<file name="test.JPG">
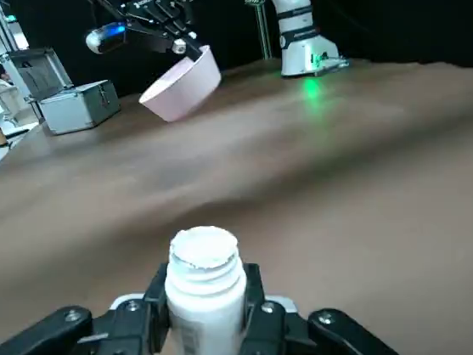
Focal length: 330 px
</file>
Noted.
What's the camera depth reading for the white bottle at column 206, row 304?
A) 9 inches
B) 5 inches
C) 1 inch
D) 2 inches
B

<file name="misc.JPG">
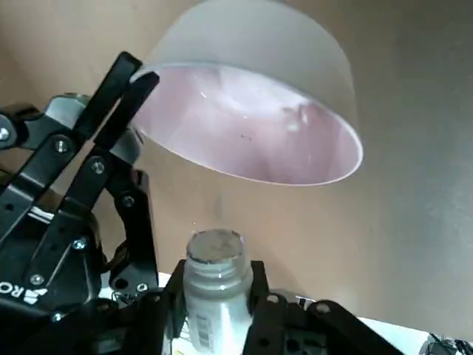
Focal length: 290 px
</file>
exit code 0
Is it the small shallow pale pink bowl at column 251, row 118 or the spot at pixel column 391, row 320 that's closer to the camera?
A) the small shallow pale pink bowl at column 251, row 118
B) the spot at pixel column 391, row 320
A

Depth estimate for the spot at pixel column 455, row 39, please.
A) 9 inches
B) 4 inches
A

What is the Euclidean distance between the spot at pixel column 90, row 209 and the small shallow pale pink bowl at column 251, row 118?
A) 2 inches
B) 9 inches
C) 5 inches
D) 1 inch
C

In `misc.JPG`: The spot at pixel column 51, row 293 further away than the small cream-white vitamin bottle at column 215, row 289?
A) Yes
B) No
A

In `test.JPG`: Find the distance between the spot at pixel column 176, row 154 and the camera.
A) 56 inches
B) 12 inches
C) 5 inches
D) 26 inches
D

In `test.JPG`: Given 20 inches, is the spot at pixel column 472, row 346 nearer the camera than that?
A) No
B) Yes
B

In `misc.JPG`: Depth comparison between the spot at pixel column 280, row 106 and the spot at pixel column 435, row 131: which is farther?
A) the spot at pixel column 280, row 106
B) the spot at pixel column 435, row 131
B

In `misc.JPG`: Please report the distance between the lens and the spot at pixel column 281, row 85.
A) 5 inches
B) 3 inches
A

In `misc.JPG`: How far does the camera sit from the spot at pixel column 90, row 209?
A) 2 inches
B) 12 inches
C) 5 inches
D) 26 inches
C

